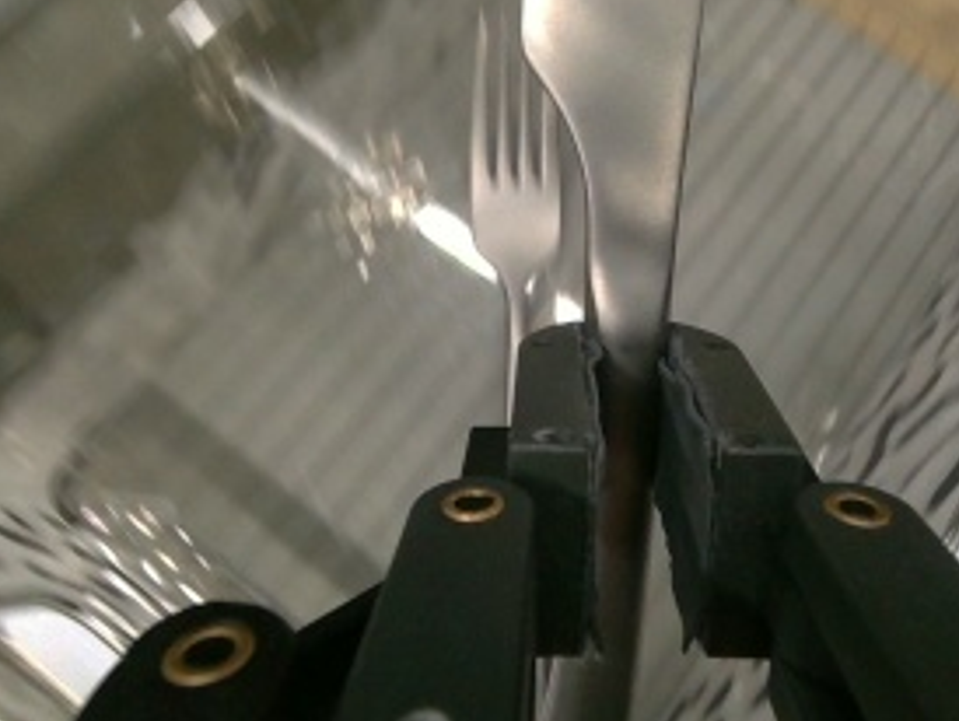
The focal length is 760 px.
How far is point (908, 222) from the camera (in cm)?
21.3
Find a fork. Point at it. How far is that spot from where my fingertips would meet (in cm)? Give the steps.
Where the fingertips would meet: at (604, 373), depth ≈ 11.2 cm
Fork: at (512, 166), depth ≈ 20.6 cm
Ahead = object depth − fingertip depth = 20.6 − 11.2 = 9.4 cm
Right of the fingertips ≈ -1.7 cm
Down from the fingertips ≈ -5.1 cm
Total distance = √(ahead² + right² + down²) = √(9.4² + (-1.7)² + (-5.1)²) = 10.8 cm
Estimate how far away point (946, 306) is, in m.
0.193
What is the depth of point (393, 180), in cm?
20.5
